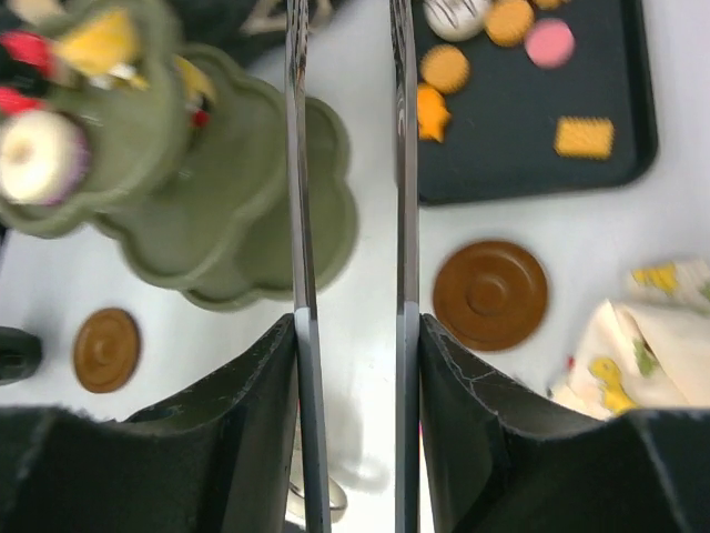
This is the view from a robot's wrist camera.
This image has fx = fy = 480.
> Imagine walking toward the camera from a point far beyond both objects along its line of sight. Which would you reach second, the white donut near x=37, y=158 or the orange pastry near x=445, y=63?
Options: the white donut | the orange pastry
the white donut
> Camera's-eye view: which sideways move, left or right, would risk hitting the orange pastry?
Options: right | left
right
> If the orange pastry were stacked directly on top of the white donut, which way would the orange pastry have to shift sideways in the image: right or left?
Options: right | left
left
> If you stood opposite the camera facing the lens, which side is the white donut on, right or left?
Options: left | right
right
> To bring the camera into contact with one of the white donut or the orange pastry, which needs less travel?
Options: the white donut | the orange pastry
the white donut
